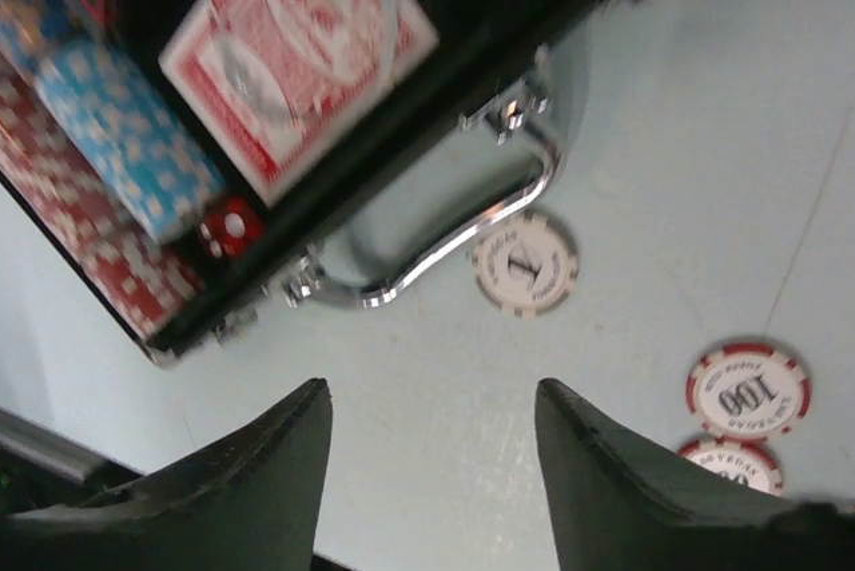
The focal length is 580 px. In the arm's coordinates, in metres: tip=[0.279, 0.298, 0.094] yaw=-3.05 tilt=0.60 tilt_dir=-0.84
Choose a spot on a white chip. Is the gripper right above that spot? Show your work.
White chip: at (525, 260)
Where the gripper would land: (518, 284)
Offset right in the picture ≈ 0.003 m
Offset up in the picture ≈ 0.011 m
Picture right, in the arm's axes = (cos(yaw), sin(yaw)) = (cos(-3.05), sin(-3.05)) = (-0.996, -0.091)
Picture up, in the arm's axes = (-sin(yaw), cos(yaw)) = (0.091, -0.996)
Move = offset right * picture right + offset up * picture up = 0.003 * (-0.996, -0.091) + 0.011 * (0.091, -0.996) = (-0.002, -0.011) m
Goal = tip + move = (0.279, 0.298) + (-0.002, -0.011) = (0.277, 0.287) m
Length of the move = sqrt((-0.002)^2 + (-0.011)^2) = 0.011 m
Lined up (within 0.02 m)? 0.011 < 0.02, so yes
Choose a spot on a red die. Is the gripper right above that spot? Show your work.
Red die: at (230, 226)
Where the gripper would land: (518, 284)
Offset right in the picture ≈ -0.101 m
Offset up in the picture ≈ 0.024 m
Picture right, in the arm's axes = (cos(yaw), sin(yaw)) = (cos(-3.05), sin(-3.05)) = (-0.996, -0.091)
Picture up, in the arm's axes = (-sin(yaw), cos(yaw)) = (0.091, -0.996)
Move = offset right * picture right + offset up * picture up = -0.101 * (-0.996, -0.091) + 0.024 * (0.091, -0.996) = (0.103, -0.015) m
Goal = tip + move = (0.279, 0.298) + (0.103, -0.015) = (0.382, 0.283) m
Length of the move = sqrt(0.103^2 + (-0.015)^2) = 0.104 m
Lined up (within 0.02 m)? 0.104 >= 0.02, so no
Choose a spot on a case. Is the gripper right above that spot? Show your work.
Case: at (179, 300)
Where the gripper would land: (518, 284)
Offset right in the picture ≈ -0.130 m
Offset up in the picture ≈ -0.008 m
Picture right, in the arm's axes = (cos(yaw), sin(yaw)) = (cos(-3.05), sin(-3.05)) = (-0.996, -0.091)
Picture up, in the arm's axes = (-sin(yaw), cos(yaw)) = (0.091, -0.996)
Move = offset right * picture right + offset up * picture up = -0.130 * (-0.996, -0.091) + (-0.008) * (0.091, -0.996) = (0.129, 0.020) m
Goal = tip + move = (0.279, 0.298) + (0.129, 0.020) = (0.408, 0.318) m
Length of the move = sqrt(0.129^2 + 0.020^2) = 0.131 m
Lined up (within 0.02 m)? 0.131 >= 0.02, so no
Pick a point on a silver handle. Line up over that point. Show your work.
Silver handle: at (509, 114)
Where the gripper would land: (518, 284)
Offset right in the picture ≈ 0.004 m
Offset up in the picture ≈ 0.064 m
Picture right, in the arm's axes = (cos(yaw), sin(yaw)) = (cos(-3.05), sin(-3.05)) = (-0.996, -0.091)
Picture up, in the arm's axes = (-sin(yaw), cos(yaw)) = (0.091, -0.996)
Move = offset right * picture right + offset up * picture up = 0.004 * (-0.996, -0.091) + 0.064 * (0.091, -0.996) = (0.002, -0.064) m
Goal = tip + move = (0.279, 0.298) + (0.002, -0.064) = (0.281, 0.234) m
Length of the move = sqrt(0.002^2 + (-0.064)^2) = 0.064 m
Lined up before the move (within 0.02 m)? 0.064 >= 0.02, so no
